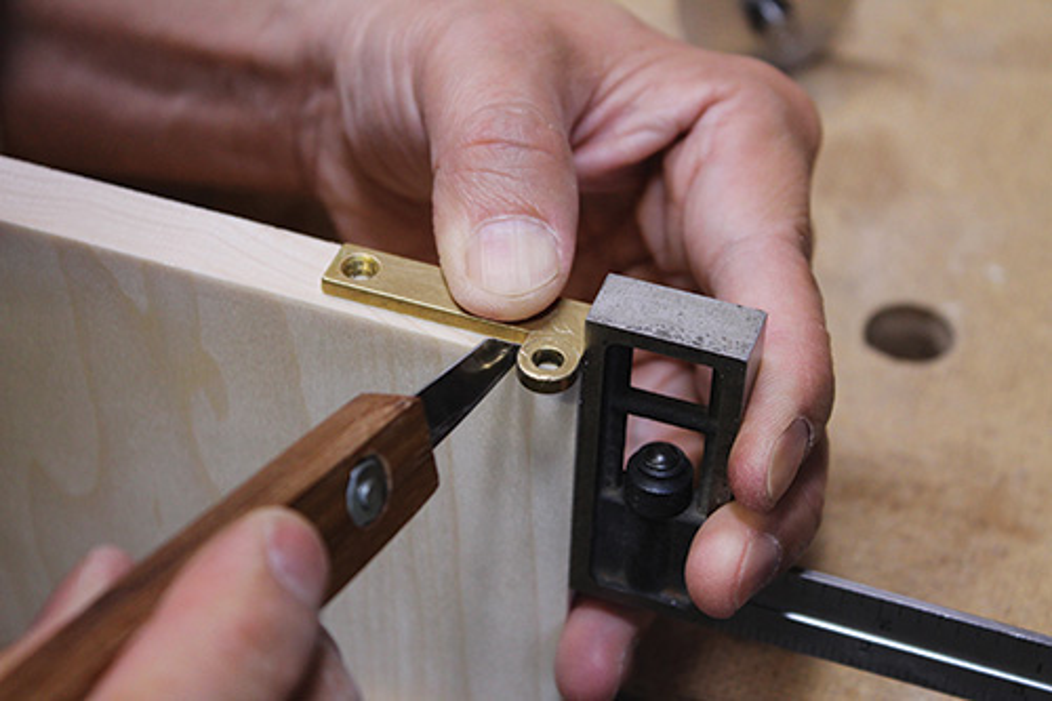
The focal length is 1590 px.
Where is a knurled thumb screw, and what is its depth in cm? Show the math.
Location: (659, 481)
Endpoints: (655, 518), (665, 443)
Apparent size = √((665 - 655)² + (518 - 443)²) = 76 px
True size ≈ 1.1 cm
Distance from the camera = focal length · true size / apparent size = 1590 · 1.1 / 76 = 23.0 cm
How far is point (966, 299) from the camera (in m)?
0.35
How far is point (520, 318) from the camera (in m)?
0.23
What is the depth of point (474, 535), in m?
0.25
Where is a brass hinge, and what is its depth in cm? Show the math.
Location: (438, 306)
Endpoints: (331, 264), (579, 356)
Apparent size = √((579 - 331)² + (356 - 264)²) = 265 px
True size ≈ 3.9 cm
Distance from the camera = focal length · true size / apparent size = 1590 · 3.9 / 265 = 23.4 cm
